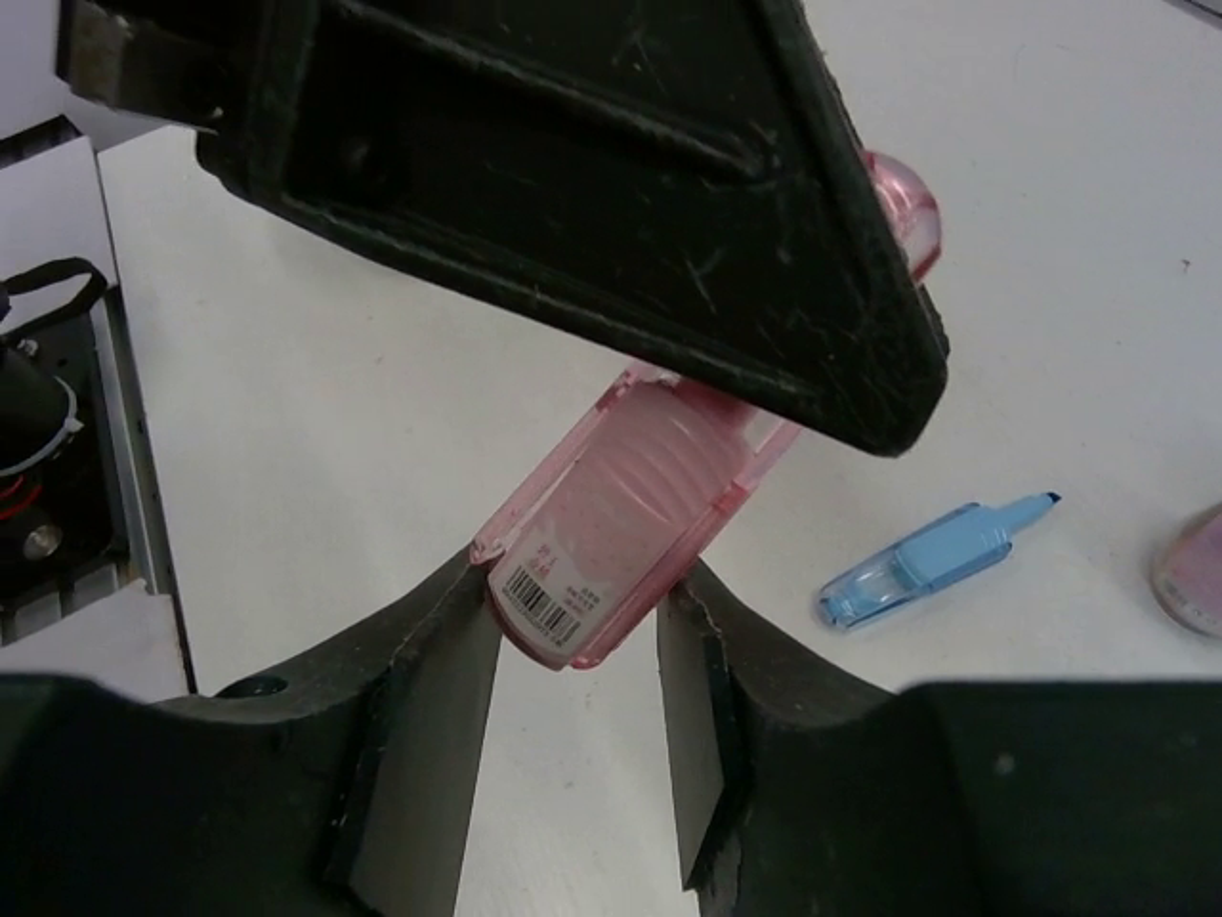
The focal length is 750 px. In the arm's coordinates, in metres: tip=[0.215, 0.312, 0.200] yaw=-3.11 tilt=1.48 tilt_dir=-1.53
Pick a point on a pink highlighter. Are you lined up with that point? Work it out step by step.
Pink highlighter: pixel (621, 507)
Going straight down, the gripper lands at: (579, 552)
Error right in the picture ≈ 0.013 m
Error up in the picture ≈ -0.014 m (as if seen from straight overhead; perspective puts the point's pixel above the landing spot)
Picture right, in the arm's axes = (cos(yaw), sin(yaw)) = (cos(-3.11), sin(-3.11)) = (-1.000, -0.032)
Picture up, in the arm's axes = (-sin(yaw), cos(yaw)) = (0.032, -1.000)
Move = error right × picture right + error up × picture up = 0.013 × (-1.000, -0.032) + (-0.014) × (0.032, -1.000) = (-0.013, 0.014) m
Target = tip + move = (0.215, 0.312) + (-0.013, 0.014) = (0.202, 0.326) m
Length of the move = √((-0.013)² + 0.014²) = 0.019 m
Lined up (within 0.02 m)? 0.019 < 0.02, so yes
